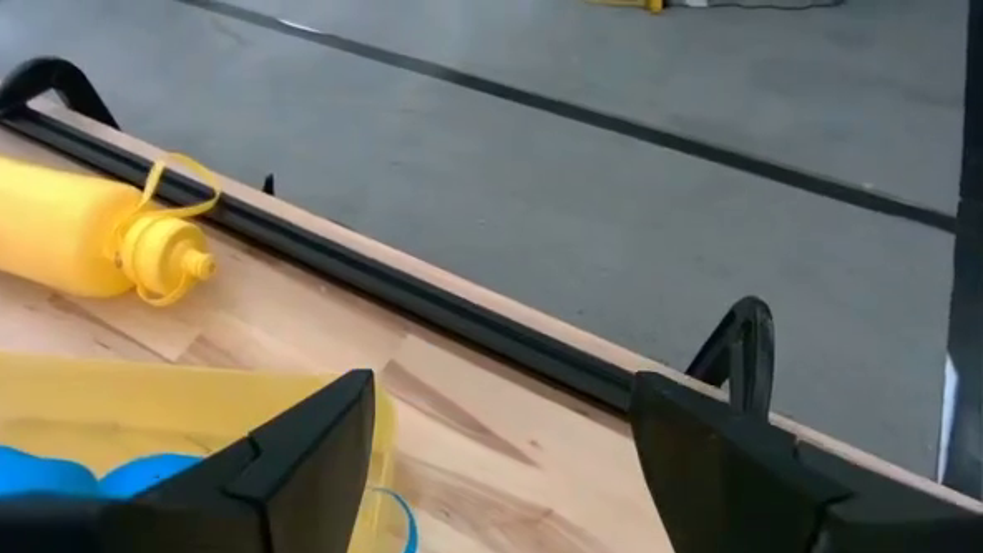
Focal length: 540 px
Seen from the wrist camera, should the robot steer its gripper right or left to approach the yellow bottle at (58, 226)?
Left
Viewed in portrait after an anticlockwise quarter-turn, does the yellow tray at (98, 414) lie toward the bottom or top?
Bottom
